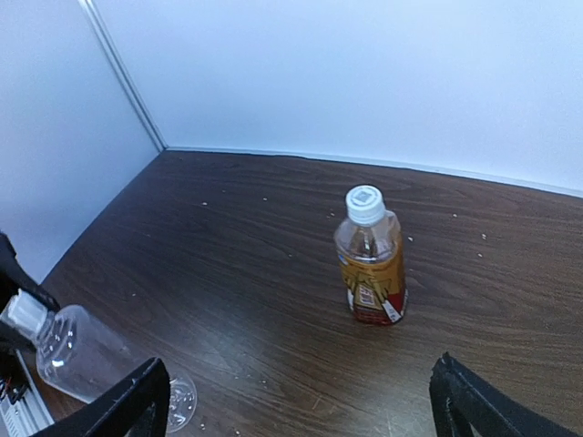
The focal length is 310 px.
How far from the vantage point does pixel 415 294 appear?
36.8 centimetres

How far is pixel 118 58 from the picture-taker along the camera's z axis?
0.726 metres

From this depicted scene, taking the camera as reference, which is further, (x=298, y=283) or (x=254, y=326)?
(x=298, y=283)

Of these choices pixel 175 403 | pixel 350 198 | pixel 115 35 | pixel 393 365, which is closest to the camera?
pixel 350 198

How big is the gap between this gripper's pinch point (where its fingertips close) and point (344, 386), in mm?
263

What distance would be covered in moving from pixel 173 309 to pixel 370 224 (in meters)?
0.353

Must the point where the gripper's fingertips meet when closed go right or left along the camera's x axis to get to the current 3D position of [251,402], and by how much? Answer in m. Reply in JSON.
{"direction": "left", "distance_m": 0.054}

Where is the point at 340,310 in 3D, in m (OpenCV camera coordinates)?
(0.056, 0.121, 0.382)

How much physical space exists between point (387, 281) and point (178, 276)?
362mm

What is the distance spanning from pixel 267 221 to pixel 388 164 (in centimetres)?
25.2

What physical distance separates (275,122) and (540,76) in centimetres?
52.3

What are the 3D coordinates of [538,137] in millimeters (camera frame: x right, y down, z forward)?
(397, -131, 386)

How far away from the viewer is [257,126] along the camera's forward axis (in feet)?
2.251

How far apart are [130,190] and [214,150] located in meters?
0.268

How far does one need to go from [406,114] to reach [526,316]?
1.222 feet

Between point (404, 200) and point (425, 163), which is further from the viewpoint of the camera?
point (425, 163)

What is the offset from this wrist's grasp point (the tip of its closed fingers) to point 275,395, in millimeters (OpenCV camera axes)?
(-26, 155, 229)

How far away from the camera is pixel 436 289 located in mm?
363

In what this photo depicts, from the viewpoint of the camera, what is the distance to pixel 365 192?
0.255 m

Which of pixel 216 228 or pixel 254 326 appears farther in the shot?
pixel 216 228

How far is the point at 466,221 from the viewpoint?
42.2 centimetres

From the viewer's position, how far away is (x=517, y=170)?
44.8cm

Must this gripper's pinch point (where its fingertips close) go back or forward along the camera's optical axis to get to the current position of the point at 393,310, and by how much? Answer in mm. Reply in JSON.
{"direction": "forward", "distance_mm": 233}

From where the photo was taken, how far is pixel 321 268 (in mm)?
438

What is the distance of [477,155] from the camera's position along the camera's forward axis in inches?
18.69

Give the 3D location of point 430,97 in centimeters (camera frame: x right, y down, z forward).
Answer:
(22.1, -19.6, 45.1)

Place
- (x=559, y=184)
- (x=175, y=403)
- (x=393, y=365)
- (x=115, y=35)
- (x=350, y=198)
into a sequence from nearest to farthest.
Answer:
(x=350, y=198)
(x=393, y=365)
(x=175, y=403)
(x=559, y=184)
(x=115, y=35)
